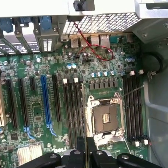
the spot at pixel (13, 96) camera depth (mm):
252
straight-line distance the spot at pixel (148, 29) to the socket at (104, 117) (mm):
178
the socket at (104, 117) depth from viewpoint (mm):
302
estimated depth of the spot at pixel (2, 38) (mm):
155
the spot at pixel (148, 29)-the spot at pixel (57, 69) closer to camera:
spot at pixel (148, 29)
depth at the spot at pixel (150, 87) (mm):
307
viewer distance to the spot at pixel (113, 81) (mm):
304
